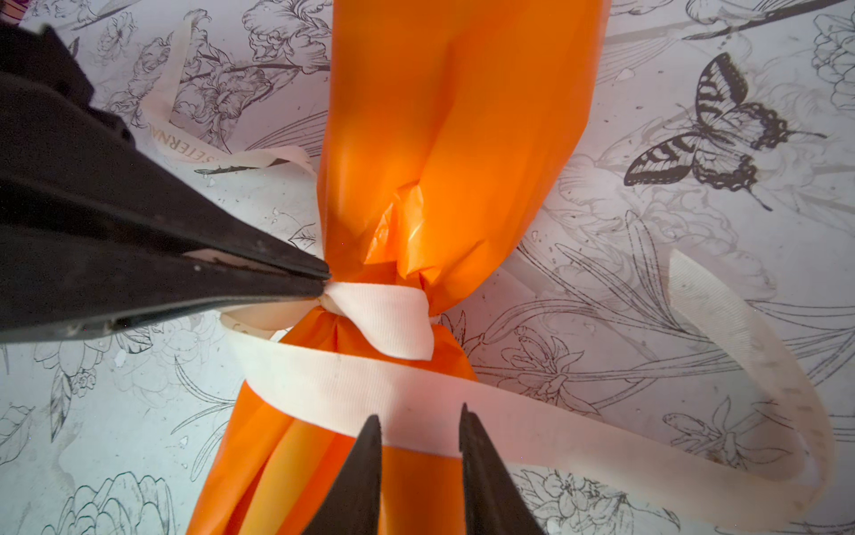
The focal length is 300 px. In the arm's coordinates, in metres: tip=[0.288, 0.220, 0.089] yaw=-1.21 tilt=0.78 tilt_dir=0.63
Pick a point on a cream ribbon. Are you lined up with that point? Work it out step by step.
Cream ribbon: at (384, 319)
Where the gripper would land if lowered vertically: (424, 424)
Error right in the image ≈ -0.014 m
Error up in the image ≈ 0.033 m
Image right, in the arm's axes = (cos(yaw), sin(yaw)) = (cos(-1.21), sin(-1.21)) = (0.353, -0.936)
Image up, in the arm's axes = (-sin(yaw), cos(yaw)) = (0.936, 0.353)
Move = error right × image right + error up × image up = -0.014 × (0.353, -0.936) + 0.033 × (0.936, 0.353) = (0.026, 0.025) m
Target = tip + move = (0.288, 0.220) + (0.026, 0.025) = (0.314, 0.245) m
Length of the move = √(0.026² + 0.025²) = 0.036 m
Lined up (within 0.02 m)? 0.036 ≥ 0.02, so no
